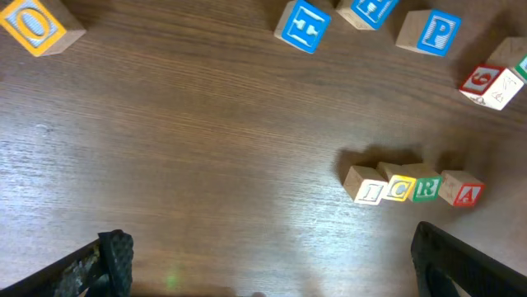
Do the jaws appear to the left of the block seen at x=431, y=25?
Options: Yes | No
Yes

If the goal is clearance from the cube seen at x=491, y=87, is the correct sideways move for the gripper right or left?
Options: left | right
left

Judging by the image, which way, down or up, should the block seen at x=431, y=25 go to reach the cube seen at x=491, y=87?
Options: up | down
down

